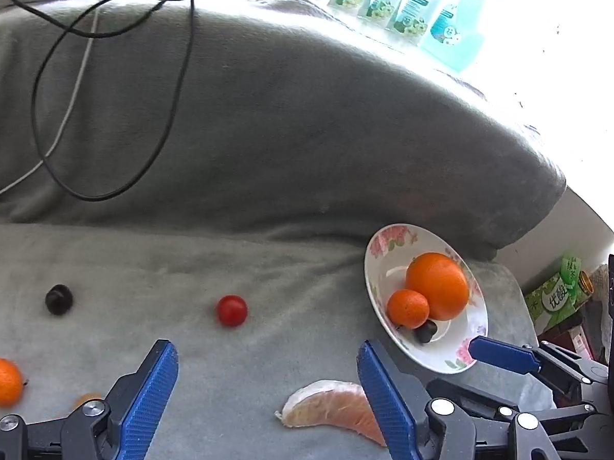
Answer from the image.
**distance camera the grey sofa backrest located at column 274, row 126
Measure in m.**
0.24 m

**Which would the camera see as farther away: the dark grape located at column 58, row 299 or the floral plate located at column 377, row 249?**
The floral plate

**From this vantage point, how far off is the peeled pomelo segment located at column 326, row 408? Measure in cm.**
22 cm

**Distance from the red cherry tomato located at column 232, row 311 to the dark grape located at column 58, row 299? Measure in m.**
0.14 m

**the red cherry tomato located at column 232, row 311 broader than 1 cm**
Yes

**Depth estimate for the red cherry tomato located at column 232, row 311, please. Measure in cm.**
24 cm

